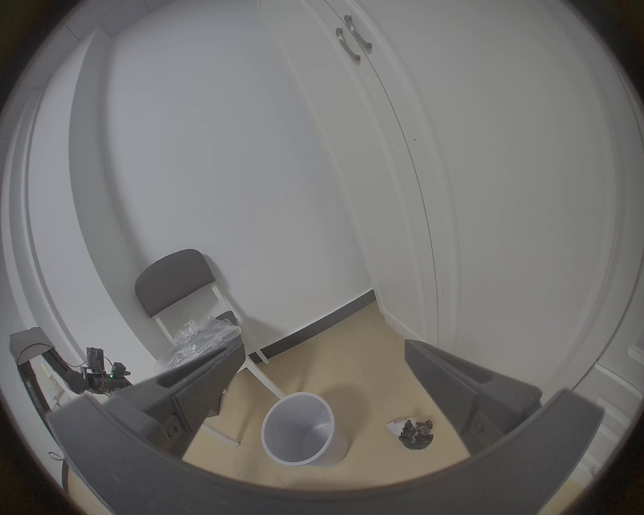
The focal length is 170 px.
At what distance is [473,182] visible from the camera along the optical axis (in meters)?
0.20

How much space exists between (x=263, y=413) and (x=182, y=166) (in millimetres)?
1231

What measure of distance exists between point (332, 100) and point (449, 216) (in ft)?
1.48

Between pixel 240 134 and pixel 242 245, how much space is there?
54.3 cm

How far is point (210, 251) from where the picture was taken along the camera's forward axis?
29.70 inches

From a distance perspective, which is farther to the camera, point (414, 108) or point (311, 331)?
point (311, 331)

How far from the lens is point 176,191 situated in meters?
0.64

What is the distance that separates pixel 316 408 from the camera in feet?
1.54

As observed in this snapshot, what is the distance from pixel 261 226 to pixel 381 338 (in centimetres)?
82.5

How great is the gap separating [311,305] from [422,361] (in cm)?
94.4

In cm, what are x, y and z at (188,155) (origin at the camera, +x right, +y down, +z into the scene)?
(-63.6, -48.8, 61.9)

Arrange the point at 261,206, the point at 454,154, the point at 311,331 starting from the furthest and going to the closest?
the point at 311,331
the point at 261,206
the point at 454,154

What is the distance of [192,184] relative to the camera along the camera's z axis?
65.8 centimetres

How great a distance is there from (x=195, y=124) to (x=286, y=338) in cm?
126.5

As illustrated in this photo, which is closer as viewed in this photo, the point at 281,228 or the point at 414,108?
the point at 414,108

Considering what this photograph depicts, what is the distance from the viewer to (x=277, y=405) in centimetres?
44.2

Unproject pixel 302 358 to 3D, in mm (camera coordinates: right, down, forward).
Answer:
(-110, 564, 896)

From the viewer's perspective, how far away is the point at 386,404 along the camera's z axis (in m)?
0.52

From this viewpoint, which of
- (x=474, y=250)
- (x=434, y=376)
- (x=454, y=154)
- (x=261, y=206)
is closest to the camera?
(x=434, y=376)

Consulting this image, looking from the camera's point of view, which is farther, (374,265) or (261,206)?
(261,206)

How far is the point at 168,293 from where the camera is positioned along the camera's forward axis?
2.034 ft

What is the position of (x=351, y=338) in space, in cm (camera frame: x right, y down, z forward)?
(16.6, 44.3, 90.8)

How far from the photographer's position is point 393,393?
0.54 m
